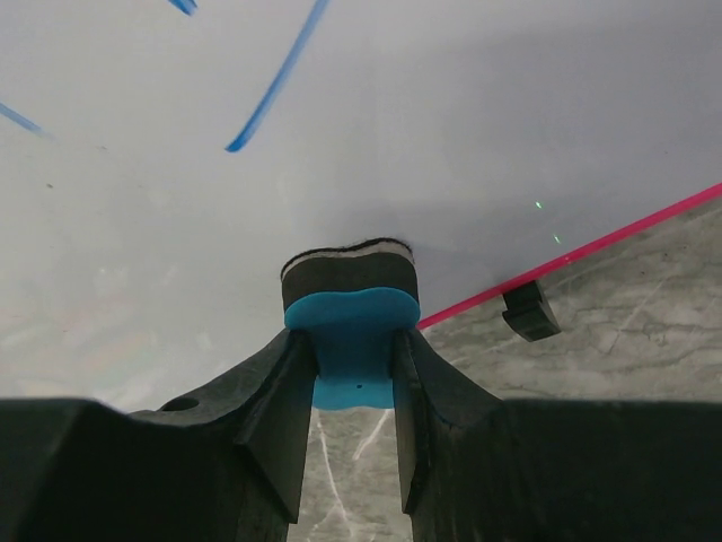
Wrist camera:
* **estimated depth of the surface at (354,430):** 23.9cm
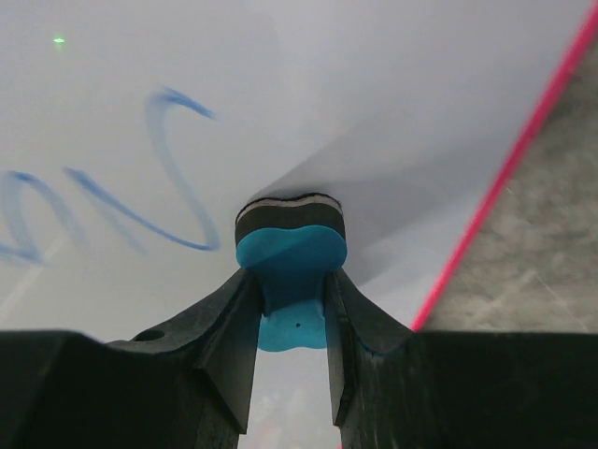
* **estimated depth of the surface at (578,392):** 3.1cm
